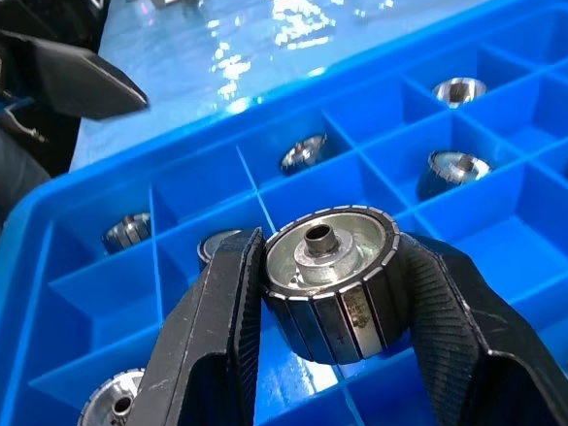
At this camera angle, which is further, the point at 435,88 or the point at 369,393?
the point at 435,88

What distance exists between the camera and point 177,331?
2.50 inches

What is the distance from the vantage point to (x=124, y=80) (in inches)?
5.78

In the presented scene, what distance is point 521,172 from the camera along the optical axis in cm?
15.9

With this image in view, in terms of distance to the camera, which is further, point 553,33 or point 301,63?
point 301,63

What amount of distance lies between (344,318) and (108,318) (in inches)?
6.11

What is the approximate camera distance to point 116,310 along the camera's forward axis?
7.52 inches

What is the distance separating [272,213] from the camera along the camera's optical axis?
187 millimetres

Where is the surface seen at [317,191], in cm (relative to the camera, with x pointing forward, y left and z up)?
(18.9, -1.6, 1.0)

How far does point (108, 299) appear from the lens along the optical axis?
0.614ft

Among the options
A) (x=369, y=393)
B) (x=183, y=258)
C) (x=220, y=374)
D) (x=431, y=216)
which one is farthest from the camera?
(x=183, y=258)

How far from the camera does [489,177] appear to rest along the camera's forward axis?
6.11 inches

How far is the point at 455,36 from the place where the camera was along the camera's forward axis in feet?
0.713

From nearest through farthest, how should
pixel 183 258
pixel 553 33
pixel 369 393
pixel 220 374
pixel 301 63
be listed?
pixel 220 374 < pixel 369 393 < pixel 183 258 < pixel 553 33 < pixel 301 63

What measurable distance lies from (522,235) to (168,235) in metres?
0.159

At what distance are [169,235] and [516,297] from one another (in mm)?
143

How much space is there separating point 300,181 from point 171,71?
0.345 m

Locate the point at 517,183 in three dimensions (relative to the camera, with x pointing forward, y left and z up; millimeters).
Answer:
(161, -99, 12)

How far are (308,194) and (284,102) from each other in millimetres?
58

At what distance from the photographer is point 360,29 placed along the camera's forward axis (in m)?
0.394

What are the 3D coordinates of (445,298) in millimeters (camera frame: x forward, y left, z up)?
(68, -29, -15)

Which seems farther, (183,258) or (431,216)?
(183,258)

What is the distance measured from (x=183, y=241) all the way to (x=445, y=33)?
0.610 feet
